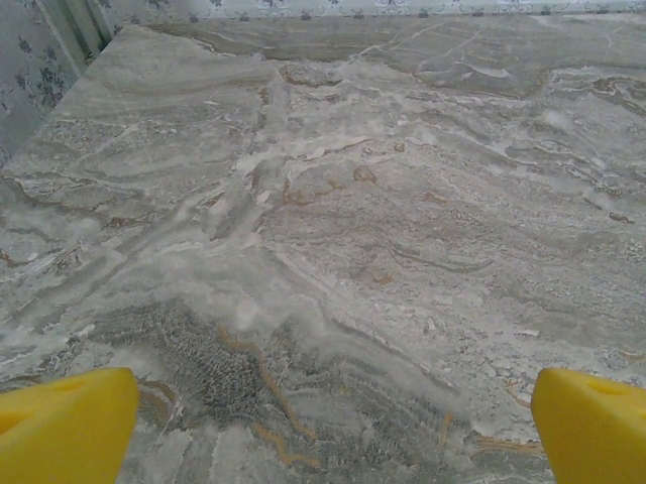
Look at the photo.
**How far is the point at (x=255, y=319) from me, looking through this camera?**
approximately 18.0 cm

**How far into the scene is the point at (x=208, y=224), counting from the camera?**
approximately 21.8 cm

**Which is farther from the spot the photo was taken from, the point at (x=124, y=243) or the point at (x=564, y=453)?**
the point at (x=124, y=243)

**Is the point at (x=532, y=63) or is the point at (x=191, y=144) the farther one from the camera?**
the point at (x=532, y=63)

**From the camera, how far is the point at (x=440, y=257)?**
approximately 19.7 cm

